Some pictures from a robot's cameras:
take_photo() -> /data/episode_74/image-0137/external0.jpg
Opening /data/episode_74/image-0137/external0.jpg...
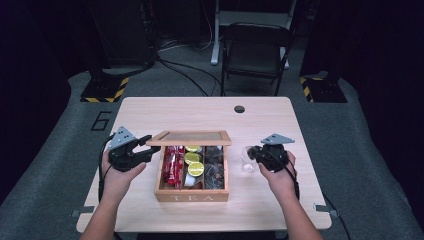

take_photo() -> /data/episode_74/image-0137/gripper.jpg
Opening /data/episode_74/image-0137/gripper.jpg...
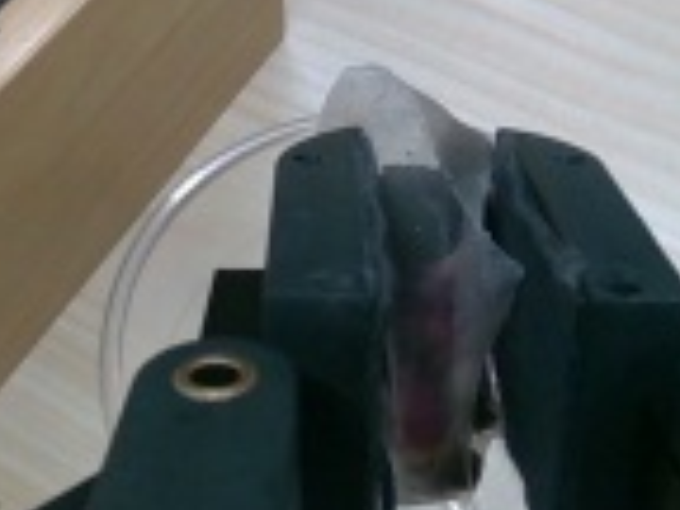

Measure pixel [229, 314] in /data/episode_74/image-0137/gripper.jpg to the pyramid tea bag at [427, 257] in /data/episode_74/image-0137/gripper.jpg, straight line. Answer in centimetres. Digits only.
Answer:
1.8
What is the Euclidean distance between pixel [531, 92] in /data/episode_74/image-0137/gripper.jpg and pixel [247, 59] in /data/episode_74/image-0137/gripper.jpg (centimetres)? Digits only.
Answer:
7.5
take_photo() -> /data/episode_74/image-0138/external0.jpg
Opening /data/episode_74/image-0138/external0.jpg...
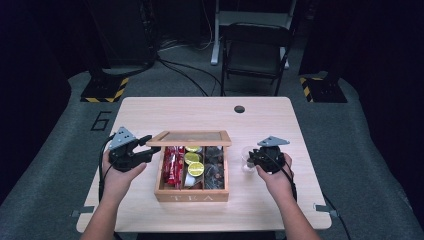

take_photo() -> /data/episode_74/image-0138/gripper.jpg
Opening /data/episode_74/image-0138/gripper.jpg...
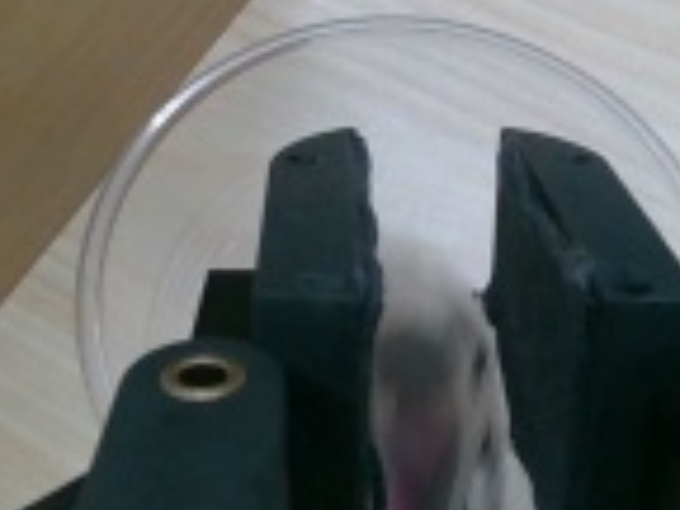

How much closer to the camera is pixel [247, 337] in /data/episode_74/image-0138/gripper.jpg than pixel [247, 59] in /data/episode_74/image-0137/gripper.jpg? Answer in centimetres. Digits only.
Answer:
17.5
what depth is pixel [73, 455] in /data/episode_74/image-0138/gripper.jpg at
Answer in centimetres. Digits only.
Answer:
19.9
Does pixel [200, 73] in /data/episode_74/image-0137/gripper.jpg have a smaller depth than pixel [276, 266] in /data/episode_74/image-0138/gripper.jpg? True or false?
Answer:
false
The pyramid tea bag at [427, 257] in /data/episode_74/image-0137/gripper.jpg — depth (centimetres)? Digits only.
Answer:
9.0
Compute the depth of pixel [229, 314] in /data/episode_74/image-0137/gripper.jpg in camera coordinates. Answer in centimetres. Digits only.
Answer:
8.9
